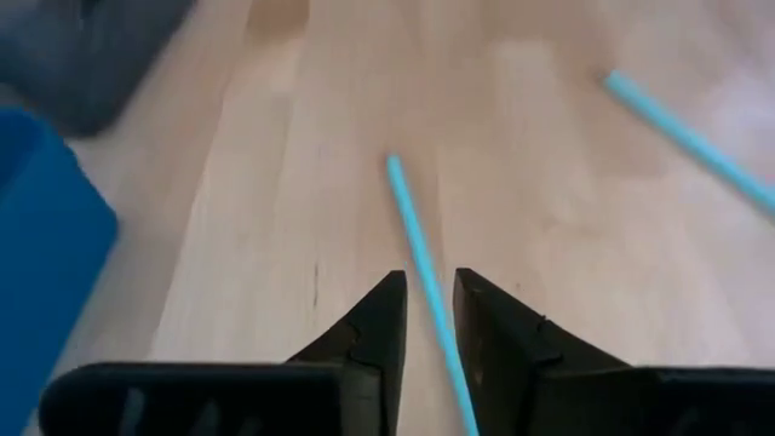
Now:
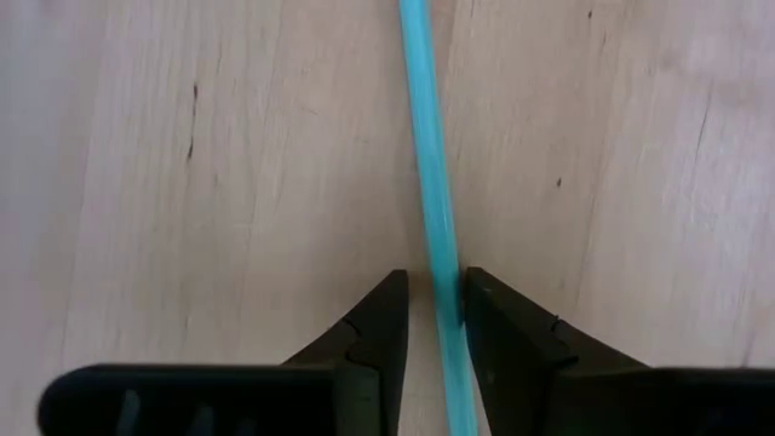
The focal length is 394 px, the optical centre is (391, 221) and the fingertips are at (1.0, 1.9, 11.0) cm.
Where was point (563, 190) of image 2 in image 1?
[521, 289]
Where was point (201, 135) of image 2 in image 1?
[321, 293]
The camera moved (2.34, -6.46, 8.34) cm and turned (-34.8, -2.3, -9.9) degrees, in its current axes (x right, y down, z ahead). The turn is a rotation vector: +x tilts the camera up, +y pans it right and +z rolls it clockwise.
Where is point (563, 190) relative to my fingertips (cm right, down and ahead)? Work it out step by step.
In image 1: (521, 289)
Lens distortion: small
Corrected for the turn = (521, 289) rotated by (34.8, 2.3, 9.9) degrees = (556, 64)
Disparity in y = 64 - 190 = -126 px
Pixels from centre = 64 - 221 = -157 px
Depth = (focal length * move down - pixels from centre * move ahead) / disparity = (394 * (-6.46) - (-157) * 8.34) / (-126) = (-2545.24 - (-1309.38)) / (-126) = -1235.86 / (-126) = 9.8 cm
Right of the camera = (x - centre x) * depth / focal length = (563 - 391) * 9.8 / 394 = 4.3 cm
Down from the camera = (y - centre y) * depth / focal length = (190 - 221) * 9.8 / 394 = -0.8 cm
From the fingertips = (right, down, depth) - fingertips = (4.3, -0.8, 9.8) - (1.0, 1.9, 11.0) = (3.3, -2.7, -1.2) cm
Is that point where the fingertips would close? no
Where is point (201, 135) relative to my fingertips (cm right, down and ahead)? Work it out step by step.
In image 1: (321, 293)
Lens distortion: small
Corrected for the turn = (321, 293) rotated by (34.8, 2.3, 9.9) degrees = (342, 30)
Disparity in x = 342 - 201 = 141 px
Pixels from centre = 342 - 391 = -49 px
Depth = (focal length * move right - pixels from centre * move ahead) / disparity = (394 * 2.34 - (-49) * 8.34) / 141 = (921.96 - (-408.66)) / 141 = 1330.62 / 141 = 9.4 cm
Right of the camera = (x - centre x) * depth / focal length = (201 - 391) * 9.4 / 394 = -4.5 cm
Down from the camera = (y - centre y) * depth / focal length = (135 - 221) * 9.4 / 394 = -2.1 cm
From the fingertips = (right, down, depth) - fingertips = (-4.5, -2.1, 9.4) - (1.0, 1.9, 11.0) = (-5.5, -4.0, -1.6) cm
Is that point where the fingertips would close? no
